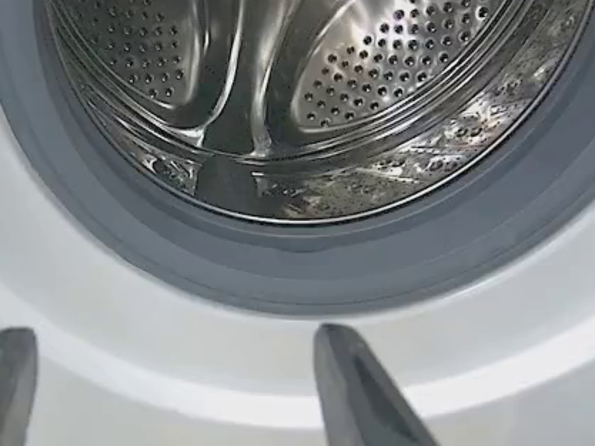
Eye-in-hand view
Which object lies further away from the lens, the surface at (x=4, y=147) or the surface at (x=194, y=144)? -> The surface at (x=194, y=144) is the more distant one.
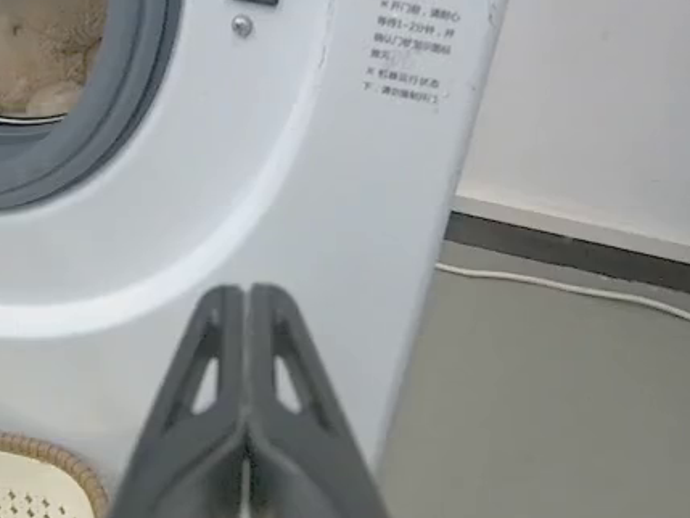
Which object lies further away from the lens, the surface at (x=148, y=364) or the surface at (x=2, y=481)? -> The surface at (x=2, y=481) is the more distant one.
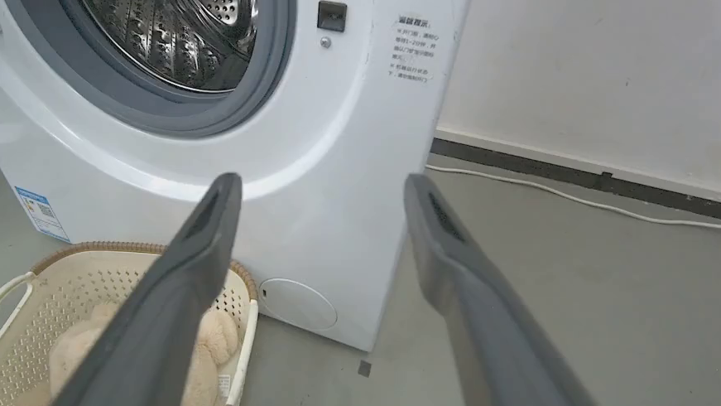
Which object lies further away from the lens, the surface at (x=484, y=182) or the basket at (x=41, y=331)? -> The surface at (x=484, y=182) is the more distant one.
